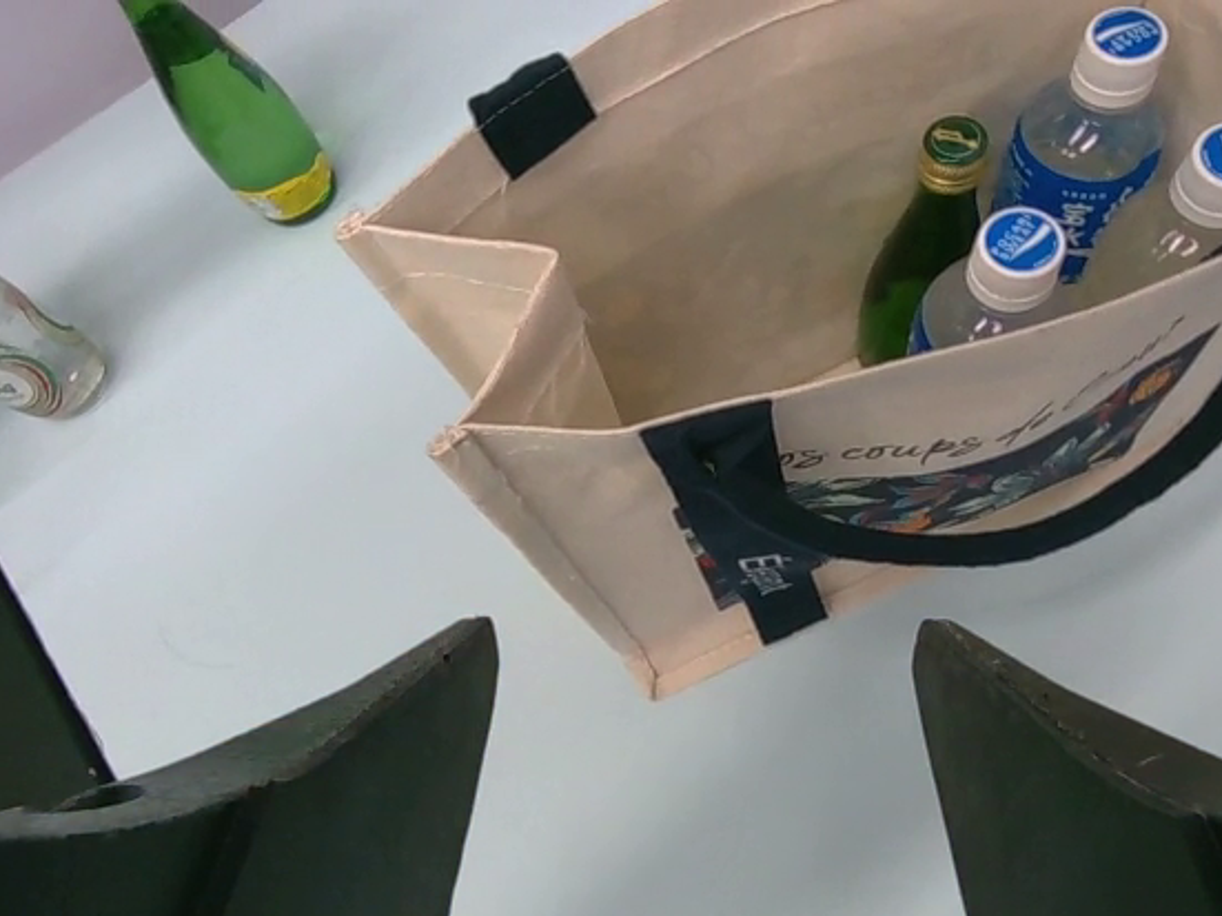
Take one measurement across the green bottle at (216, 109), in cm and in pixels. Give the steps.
True span: about 6.0 cm
Edge pixels: (187, 132), (265, 73)
Span in the image = sqrt((265 - 187)^2 + (132 - 73)^2) = 98 px
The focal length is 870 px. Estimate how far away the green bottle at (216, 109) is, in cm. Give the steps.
Depth = focal length * true span / span in the image = 870 * 6.0 / 98 = 53.3 cm
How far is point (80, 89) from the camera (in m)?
0.709
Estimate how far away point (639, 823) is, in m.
0.441
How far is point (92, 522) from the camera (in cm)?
54.6
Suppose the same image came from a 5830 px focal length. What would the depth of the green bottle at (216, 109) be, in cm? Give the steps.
Depth = focal length * true span / span in the image = 5830 * 6.0 / 98 = 356.9 cm
